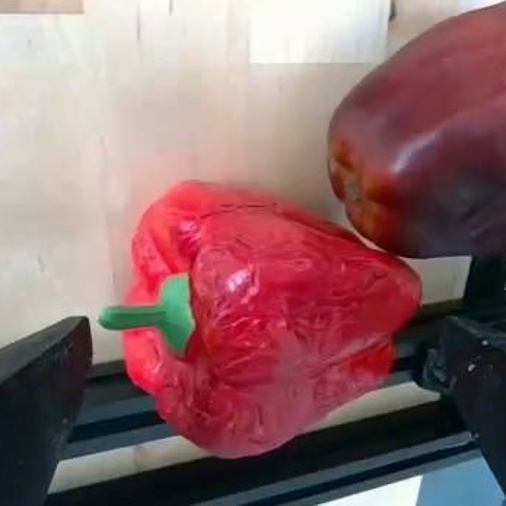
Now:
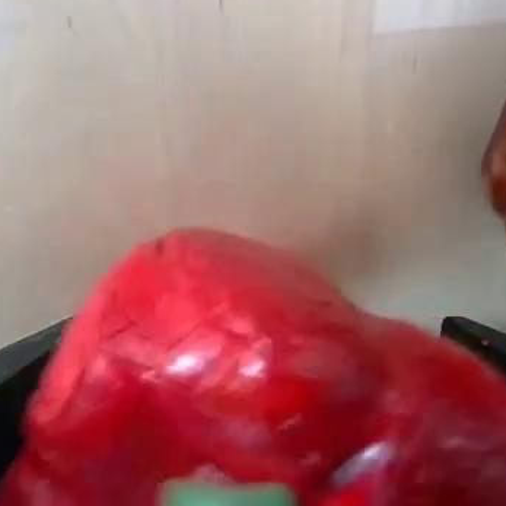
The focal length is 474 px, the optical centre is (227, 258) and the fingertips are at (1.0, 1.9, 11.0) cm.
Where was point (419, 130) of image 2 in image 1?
[287, 132]
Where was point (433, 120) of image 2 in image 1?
[296, 126]
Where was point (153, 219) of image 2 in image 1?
[89, 189]
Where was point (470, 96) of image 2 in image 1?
[321, 111]
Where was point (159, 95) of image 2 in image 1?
[94, 98]
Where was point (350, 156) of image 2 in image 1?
[239, 149]
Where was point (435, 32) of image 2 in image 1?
[293, 65]
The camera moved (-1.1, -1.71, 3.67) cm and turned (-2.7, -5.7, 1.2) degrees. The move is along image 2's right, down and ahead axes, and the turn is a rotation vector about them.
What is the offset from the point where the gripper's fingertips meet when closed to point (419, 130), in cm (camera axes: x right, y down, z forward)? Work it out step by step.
In image 1: (287, 132)
Lens distortion: small
Corrected for the turn = (287, 132) rotated by (2.7, 5.7, -1.2) degrees = (334, 103)
Shift in x = 334 - 419 = -85 px
Pixels from centre = 334 - 227 = 107 px
Depth = (focal length × move right - pixels from centre × move ahead) / shift = (474 × (-1.1) - 107 × 3.67) / (-85) = (-521.4 - 392.69) / (-85) = -914.09 / (-85) = 10.8 cm
Right of the camera = (x - centre x) × depth / focal length = (419 - 227) × 10.8 / 474 = 4.4 cm
Down from the camera = (y - centre y) × depth / focal length = (130 - 258) × 10.8 / 474 = -2.9 cm
Offset = (right, down, depth) - fingertips = (4.4, -2.9, 10.8) - (1.0, 1.9, 11.0) = (3.4, -4.8, -0.2) cm
Between the fingers? no
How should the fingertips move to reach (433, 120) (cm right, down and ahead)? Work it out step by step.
In image 1: (296, 126)
Lens distortion: small
Corrected for the turn = (296, 126) rotated by (2.7, 5.7, -1.2) degrees = (343, 97)
Shift in x = 343 - 433 = -90 px
Pixels from centre = 343 - 227 = 116 px
Depth = (focal length × move right - pixels from centre × move ahead) / shift = (474 × (-1.1) - 116 × 3.67) / (-90) = (-521.4 - 425.72) / (-90) = -947.12 / (-90) = 10.5 cm
Right of the camera = (x - centre x) × depth / focal length = (433 - 227) × 10.5 / 474 = 4.6 cm
Down from the camera = (y - centre y) × depth / focal length = (120 - 258) × 10.5 / 474 = -3.1 cm
Offset = (right, down, depth) - fingertips = (4.6, -3.1, 10.5) - (1.0, 1.9, 11.0) = (3.6, -5.0, -0.5) cm
Between the fingers? no
